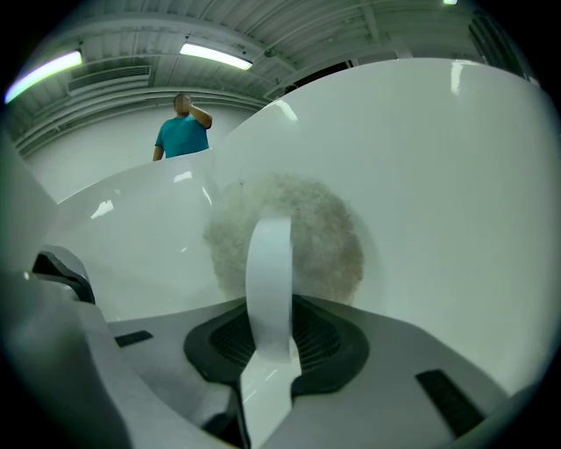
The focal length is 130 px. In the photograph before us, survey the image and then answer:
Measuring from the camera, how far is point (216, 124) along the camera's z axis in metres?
2.170

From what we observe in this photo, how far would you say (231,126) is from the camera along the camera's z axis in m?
2.432

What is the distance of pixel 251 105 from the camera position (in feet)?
8.172
